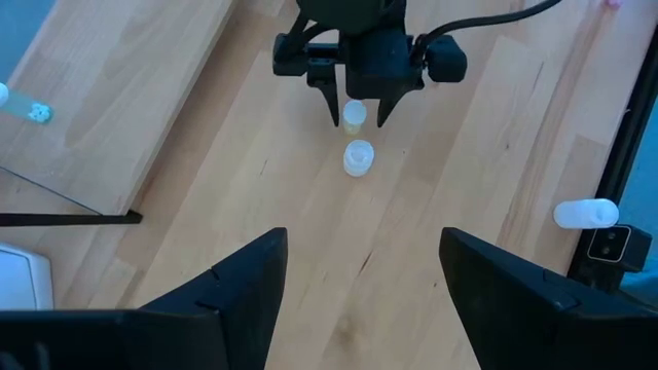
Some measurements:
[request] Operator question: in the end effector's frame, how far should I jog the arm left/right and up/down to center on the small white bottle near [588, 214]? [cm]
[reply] right 27.2 centimeters / down 9.6 centimeters
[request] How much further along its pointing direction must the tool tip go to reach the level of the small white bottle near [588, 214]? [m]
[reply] about 0.236 meters
